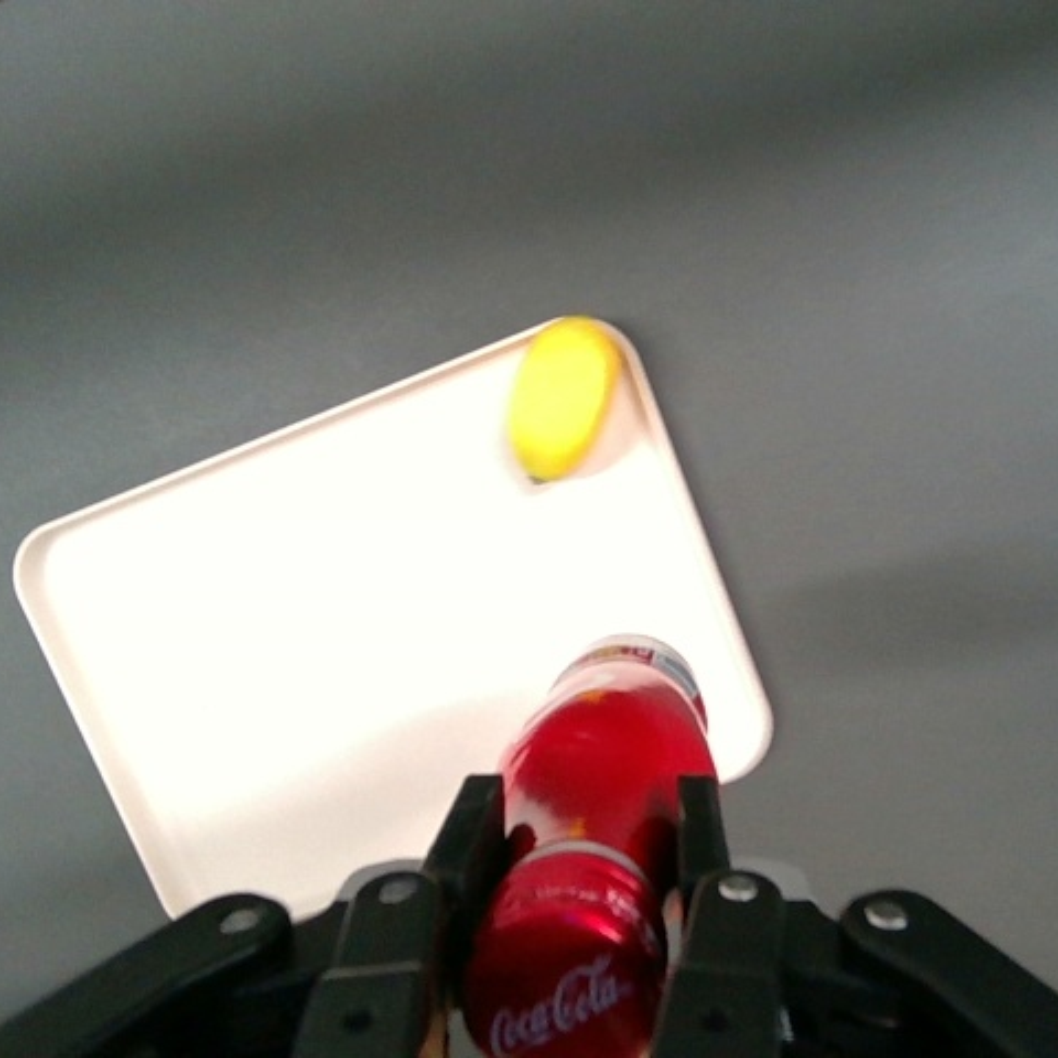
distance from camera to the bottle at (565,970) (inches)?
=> 4.5
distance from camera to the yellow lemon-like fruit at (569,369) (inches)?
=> 15.9
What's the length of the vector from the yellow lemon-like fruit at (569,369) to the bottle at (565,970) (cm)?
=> 32.2
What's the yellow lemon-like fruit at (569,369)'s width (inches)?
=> 1.8
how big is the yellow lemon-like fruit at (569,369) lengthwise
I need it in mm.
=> 82
